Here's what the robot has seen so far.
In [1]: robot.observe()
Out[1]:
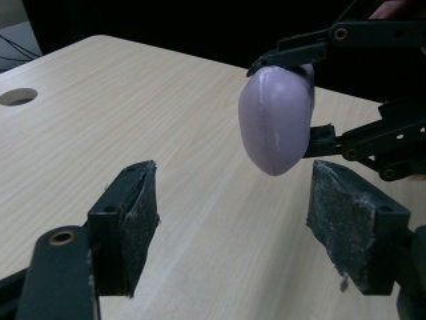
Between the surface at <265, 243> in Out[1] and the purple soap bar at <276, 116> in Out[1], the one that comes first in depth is the purple soap bar at <276, 116> in Out[1].
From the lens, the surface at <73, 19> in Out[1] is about 1.398 m away.
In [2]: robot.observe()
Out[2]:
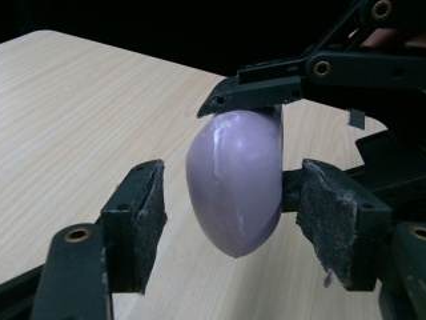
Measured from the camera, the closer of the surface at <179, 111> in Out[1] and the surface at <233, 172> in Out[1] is the surface at <233, 172> in Out[1].
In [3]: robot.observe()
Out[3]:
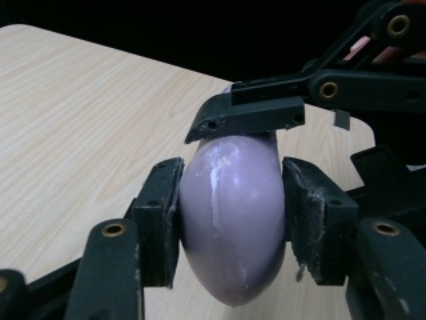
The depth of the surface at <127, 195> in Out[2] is 0.092 m.
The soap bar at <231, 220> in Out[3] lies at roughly 0.067 m from the camera.
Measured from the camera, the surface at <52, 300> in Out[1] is 0.049 m away.
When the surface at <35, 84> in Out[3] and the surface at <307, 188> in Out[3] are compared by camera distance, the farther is the surface at <35, 84> in Out[3].
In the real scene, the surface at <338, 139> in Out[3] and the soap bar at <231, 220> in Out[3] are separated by 0.355 m, point to point.
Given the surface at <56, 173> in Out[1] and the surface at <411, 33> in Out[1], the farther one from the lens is the surface at <56, 173> in Out[1].
